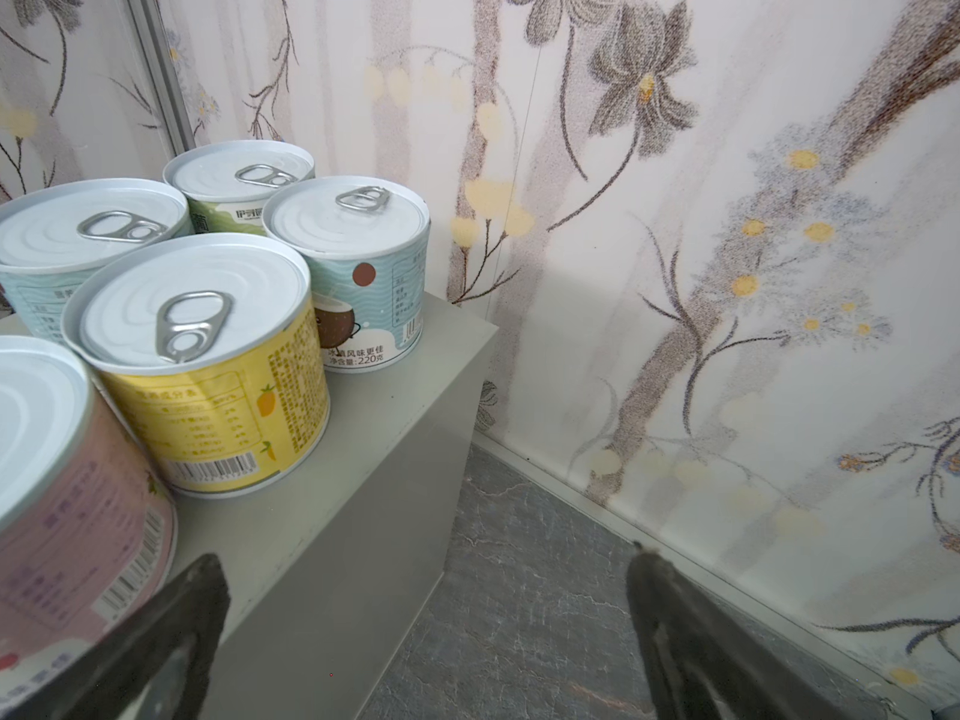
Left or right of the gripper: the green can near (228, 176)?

Left

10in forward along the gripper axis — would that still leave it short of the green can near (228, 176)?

No

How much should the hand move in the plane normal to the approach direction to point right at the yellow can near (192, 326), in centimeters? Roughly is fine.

7cm left, 4cm up

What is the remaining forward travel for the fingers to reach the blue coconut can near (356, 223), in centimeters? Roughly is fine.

13cm

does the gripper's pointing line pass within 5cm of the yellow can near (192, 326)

No

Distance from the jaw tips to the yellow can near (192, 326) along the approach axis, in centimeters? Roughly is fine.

6cm

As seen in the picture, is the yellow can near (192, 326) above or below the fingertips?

Above

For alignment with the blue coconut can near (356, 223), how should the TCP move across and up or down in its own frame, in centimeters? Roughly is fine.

3cm left, 5cm up

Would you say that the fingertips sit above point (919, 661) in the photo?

Yes

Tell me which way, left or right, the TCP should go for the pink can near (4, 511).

Left

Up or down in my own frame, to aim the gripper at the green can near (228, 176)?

Up

